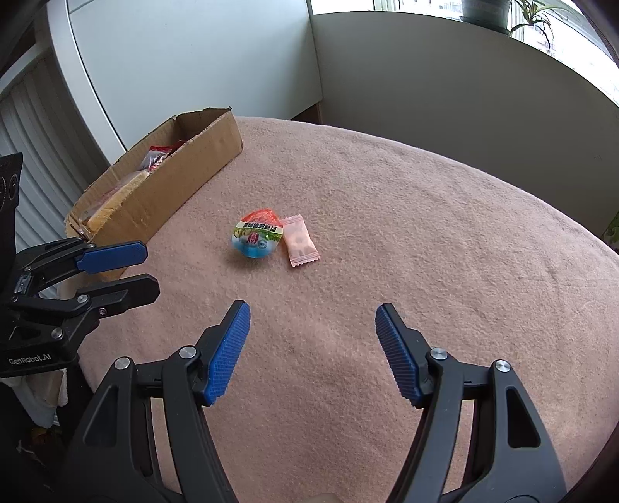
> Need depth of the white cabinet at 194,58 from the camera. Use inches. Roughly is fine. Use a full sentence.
The range from the camera to the white cabinet at 194,58 is 13 in.
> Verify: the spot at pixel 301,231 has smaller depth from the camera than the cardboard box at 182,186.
yes
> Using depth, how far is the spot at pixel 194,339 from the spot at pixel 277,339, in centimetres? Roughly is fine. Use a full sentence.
Measured point to point, the spot at pixel 194,339 and the spot at pixel 277,339 are 6 cm apart.
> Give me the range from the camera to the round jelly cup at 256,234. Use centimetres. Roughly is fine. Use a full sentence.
Measured from the camera, the round jelly cup at 256,234 is 18 cm away.
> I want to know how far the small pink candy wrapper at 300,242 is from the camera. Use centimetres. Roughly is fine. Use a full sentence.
The distance between the lens and the small pink candy wrapper at 300,242 is 19 cm.
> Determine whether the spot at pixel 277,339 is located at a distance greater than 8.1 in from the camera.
no
